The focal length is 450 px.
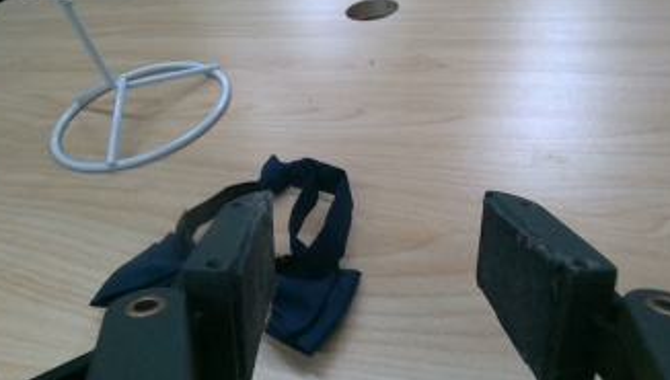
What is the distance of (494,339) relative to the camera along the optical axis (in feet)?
0.575

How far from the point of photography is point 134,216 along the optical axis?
26.3 centimetres

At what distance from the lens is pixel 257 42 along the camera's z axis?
16.05 inches

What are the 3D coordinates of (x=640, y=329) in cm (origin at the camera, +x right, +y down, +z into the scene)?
(4.2, 1.9, 6.0)

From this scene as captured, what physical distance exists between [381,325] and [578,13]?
311 mm

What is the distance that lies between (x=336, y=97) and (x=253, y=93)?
6.7cm

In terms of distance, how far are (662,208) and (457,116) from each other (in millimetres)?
122

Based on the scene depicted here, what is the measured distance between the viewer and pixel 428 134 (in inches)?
10.77

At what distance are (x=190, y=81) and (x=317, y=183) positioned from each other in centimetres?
19.5

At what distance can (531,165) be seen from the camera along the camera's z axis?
24.1 centimetres

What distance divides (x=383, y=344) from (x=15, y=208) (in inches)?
9.99

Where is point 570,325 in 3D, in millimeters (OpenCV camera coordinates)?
(38, 22, 70)

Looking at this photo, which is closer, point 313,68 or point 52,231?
point 52,231

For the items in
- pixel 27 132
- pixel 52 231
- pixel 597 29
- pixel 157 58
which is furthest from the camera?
pixel 157 58

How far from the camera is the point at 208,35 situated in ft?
1.426

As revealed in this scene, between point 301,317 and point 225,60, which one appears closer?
point 301,317

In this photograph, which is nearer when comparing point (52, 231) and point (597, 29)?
point (52, 231)

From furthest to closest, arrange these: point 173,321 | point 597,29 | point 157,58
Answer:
point 157,58 → point 597,29 → point 173,321

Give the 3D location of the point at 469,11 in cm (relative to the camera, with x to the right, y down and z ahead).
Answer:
(11.6, -15.4, 38.6)

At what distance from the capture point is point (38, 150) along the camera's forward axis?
0.333 m

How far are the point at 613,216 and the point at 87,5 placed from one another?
617 millimetres

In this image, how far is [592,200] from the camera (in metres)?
0.217

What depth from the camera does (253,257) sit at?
0.083 meters
